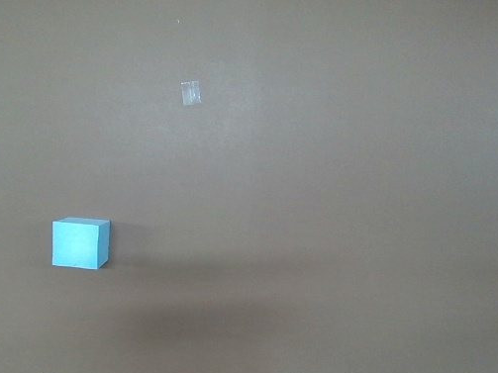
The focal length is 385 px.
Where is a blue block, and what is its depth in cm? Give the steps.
Pixel: (81, 244)
Edge pixels: (52, 242), (109, 244)
Span in the image = √((109 - 52)² + (244 - 242)²) = 57 px
Actual span ≈ 7.4 cm
Distance from the camera = focal length × actual span / span in the image = 385 × 7.4 / 57 = 50.0 cm
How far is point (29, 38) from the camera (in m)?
0.505
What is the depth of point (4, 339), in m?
0.589
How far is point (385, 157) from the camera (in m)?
0.527
